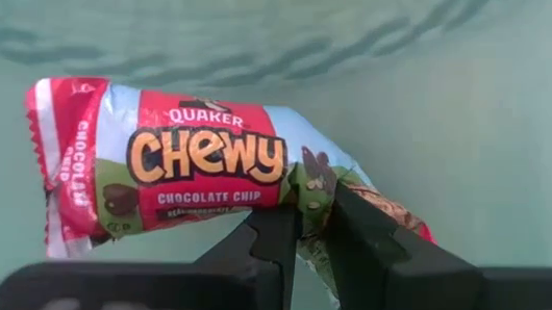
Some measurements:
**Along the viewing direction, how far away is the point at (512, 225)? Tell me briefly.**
The range from the camera to the point at (512, 225) is 11.7 cm.

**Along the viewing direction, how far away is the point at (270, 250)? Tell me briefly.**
The range from the camera to the point at (270, 250) is 6.3 cm.

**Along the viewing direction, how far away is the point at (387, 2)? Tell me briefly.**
The range from the camera to the point at (387, 2) is 11.3 cm.

